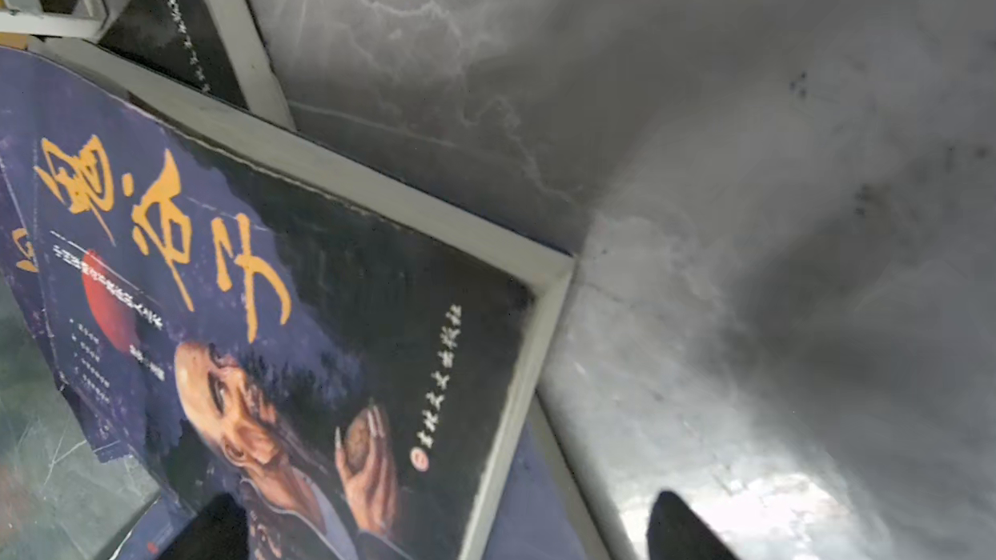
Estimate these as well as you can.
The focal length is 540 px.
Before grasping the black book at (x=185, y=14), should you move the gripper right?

no

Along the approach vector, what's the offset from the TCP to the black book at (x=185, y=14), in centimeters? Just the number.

11.7

